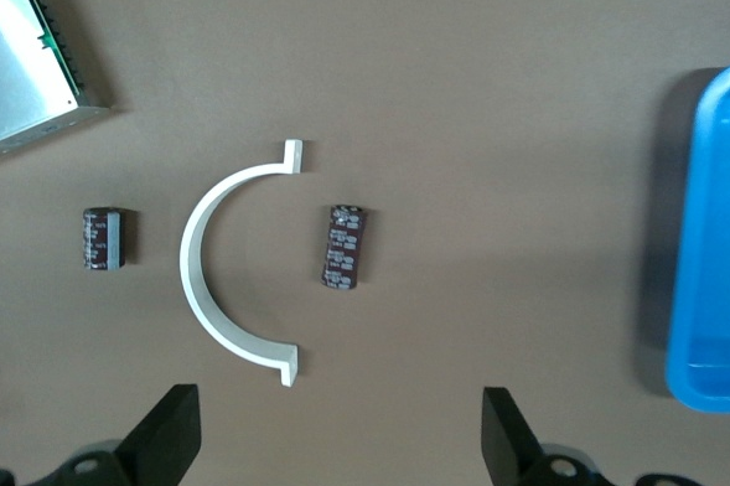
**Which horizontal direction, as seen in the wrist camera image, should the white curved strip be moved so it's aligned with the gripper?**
right

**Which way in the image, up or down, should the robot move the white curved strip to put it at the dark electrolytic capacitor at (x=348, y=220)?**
up

